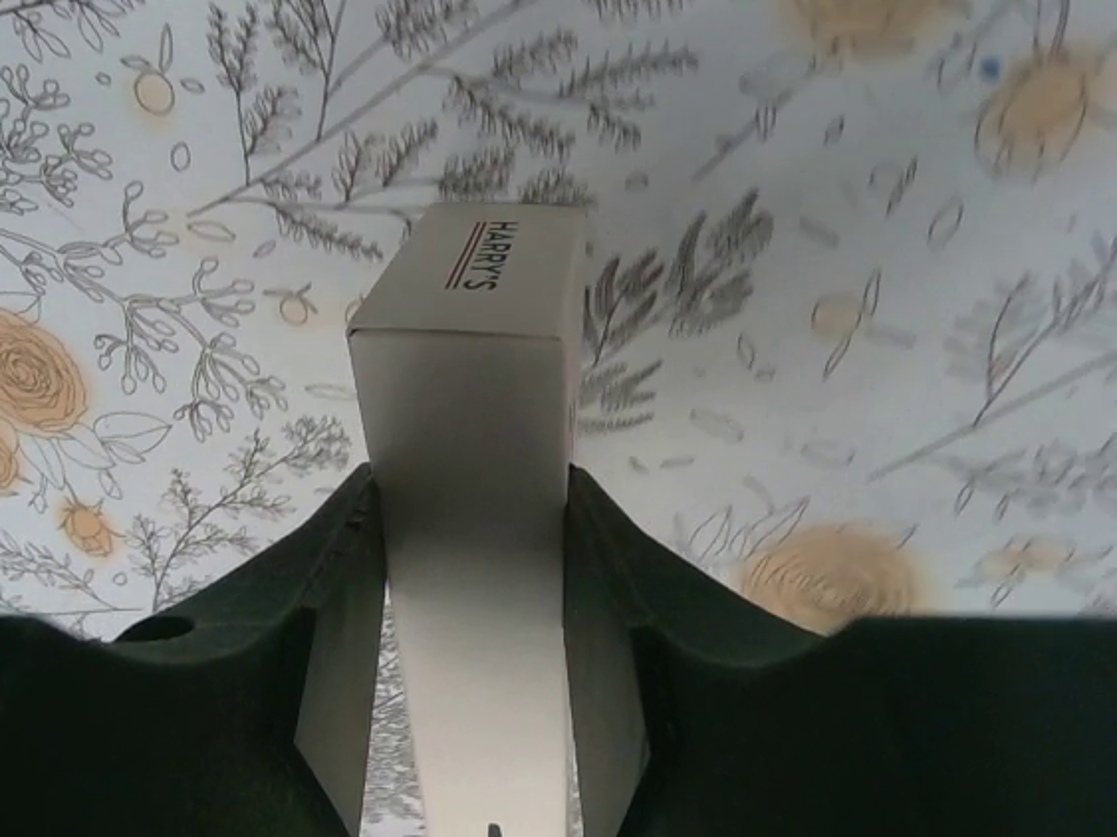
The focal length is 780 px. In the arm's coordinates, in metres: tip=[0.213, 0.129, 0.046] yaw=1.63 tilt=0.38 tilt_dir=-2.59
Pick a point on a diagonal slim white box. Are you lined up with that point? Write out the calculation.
Diagonal slim white box: pixel (467, 330)
Going straight down, the gripper lands at: (475, 469)
Error right in the image ≈ 0.002 m
Error up in the image ≈ 0.039 m
Image right, in the arm's axes = (cos(yaw), sin(yaw)) = (cos(1.63), sin(1.63)) = (-0.059, 0.998)
Image up, in the arm's axes = (-sin(yaw), cos(yaw)) = (-0.998, -0.059)
Move = error right × image right + error up × image up = 0.002 × (-0.059, 0.998) + 0.039 × (-0.998, -0.059) = (-0.039, 0.000) m
Target = tip + move = (0.213, 0.129) + (-0.039, 0.000) = (0.174, 0.129) m
Distance to move = √((-0.039)² + 0.000²) = 0.039 m
Lined up (within 0.02 m)? 0.039 ≥ 0.02, so no
